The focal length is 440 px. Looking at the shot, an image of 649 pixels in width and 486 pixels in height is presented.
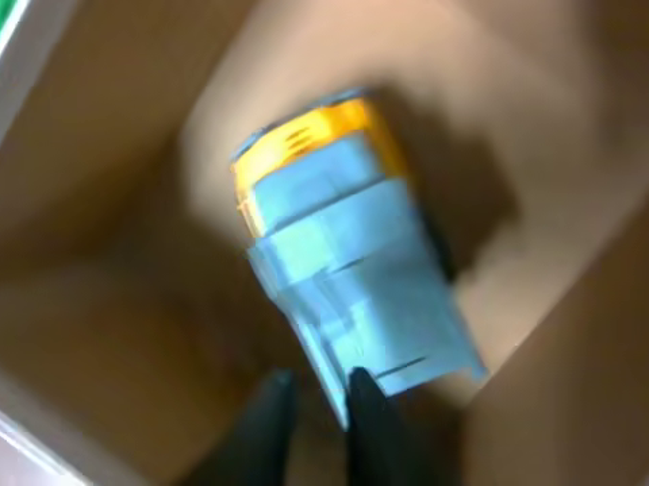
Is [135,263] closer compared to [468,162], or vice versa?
[468,162]

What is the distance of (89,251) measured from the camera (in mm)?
197

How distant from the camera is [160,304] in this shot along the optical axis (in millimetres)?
209

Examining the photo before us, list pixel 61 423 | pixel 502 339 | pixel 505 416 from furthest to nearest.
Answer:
pixel 502 339, pixel 505 416, pixel 61 423

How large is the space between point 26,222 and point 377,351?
12.1 cm

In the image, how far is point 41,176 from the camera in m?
0.14

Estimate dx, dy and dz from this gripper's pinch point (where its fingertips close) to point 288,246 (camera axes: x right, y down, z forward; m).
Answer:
(-0.009, -0.033, 0.040)

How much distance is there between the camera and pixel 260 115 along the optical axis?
7.61 inches

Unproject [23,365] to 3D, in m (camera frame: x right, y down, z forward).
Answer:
(-0.092, 0.037, 0.131)

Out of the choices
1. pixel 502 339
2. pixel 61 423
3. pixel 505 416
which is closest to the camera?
pixel 61 423

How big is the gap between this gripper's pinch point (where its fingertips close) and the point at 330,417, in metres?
0.12

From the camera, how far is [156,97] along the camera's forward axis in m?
0.17

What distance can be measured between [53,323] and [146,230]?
64 millimetres

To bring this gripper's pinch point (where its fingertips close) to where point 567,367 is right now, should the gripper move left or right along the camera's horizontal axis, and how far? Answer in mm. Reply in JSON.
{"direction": "right", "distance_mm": 91}

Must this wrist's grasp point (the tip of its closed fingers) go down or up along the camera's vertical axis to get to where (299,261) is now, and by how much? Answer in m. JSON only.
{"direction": "up", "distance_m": 0.029}

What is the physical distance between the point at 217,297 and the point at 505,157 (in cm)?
14.3

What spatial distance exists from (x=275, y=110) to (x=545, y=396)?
15.7 centimetres

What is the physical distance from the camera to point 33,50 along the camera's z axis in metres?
0.11

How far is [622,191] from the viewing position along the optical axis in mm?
184

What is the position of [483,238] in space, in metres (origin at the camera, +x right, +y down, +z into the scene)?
(0.069, -0.002, 0.192)

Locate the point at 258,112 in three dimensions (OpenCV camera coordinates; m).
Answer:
(-0.029, -0.058, 0.193)

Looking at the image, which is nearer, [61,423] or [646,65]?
[61,423]

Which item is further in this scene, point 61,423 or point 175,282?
point 175,282

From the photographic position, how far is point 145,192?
0.666 feet

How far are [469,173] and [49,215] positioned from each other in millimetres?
164

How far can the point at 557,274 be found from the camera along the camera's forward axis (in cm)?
19.1

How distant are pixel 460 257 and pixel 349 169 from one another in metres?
0.08
